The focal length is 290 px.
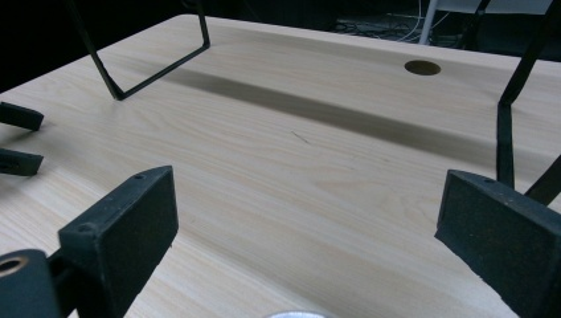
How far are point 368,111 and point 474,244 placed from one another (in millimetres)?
283

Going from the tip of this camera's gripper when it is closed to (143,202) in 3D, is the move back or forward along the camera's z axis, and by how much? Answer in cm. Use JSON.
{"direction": "back", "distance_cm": 4.1}

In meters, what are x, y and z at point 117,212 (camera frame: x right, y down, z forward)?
(-0.036, 0.012, 0.064)

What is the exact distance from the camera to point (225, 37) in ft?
1.80

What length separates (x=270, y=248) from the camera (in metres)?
0.22

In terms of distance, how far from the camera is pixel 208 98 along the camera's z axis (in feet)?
1.27

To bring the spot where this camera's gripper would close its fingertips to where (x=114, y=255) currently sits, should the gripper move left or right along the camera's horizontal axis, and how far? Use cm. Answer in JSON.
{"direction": "left", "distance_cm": 4.4}

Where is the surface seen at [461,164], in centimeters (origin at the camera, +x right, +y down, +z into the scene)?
(17.3, 0.6, 27.4)

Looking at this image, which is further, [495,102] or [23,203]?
[495,102]

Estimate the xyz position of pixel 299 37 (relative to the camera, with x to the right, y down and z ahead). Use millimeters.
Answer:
(36, -222, 527)

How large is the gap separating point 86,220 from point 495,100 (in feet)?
1.40

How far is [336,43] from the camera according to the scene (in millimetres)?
498

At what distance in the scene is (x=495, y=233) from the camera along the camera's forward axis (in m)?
0.07

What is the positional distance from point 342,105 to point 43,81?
47.1 centimetres

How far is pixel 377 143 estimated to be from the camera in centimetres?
30.2

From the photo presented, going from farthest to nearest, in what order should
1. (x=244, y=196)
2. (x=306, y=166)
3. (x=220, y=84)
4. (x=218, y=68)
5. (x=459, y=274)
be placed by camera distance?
(x=218, y=68) → (x=220, y=84) → (x=306, y=166) → (x=244, y=196) → (x=459, y=274)

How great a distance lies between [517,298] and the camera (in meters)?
0.07

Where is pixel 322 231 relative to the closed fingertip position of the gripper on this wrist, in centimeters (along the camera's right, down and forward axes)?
(2.5, 5.1, 11.7)

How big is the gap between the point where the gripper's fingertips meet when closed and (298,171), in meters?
0.17

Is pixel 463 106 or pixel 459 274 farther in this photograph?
pixel 463 106

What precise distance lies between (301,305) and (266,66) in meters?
0.35

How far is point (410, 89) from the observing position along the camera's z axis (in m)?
0.38

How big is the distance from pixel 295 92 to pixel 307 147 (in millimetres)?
114

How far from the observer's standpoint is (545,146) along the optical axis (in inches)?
11.28

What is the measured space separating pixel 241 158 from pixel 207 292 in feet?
0.45

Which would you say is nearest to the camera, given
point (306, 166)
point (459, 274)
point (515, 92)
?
point (459, 274)

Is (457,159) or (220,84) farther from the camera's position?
(220,84)
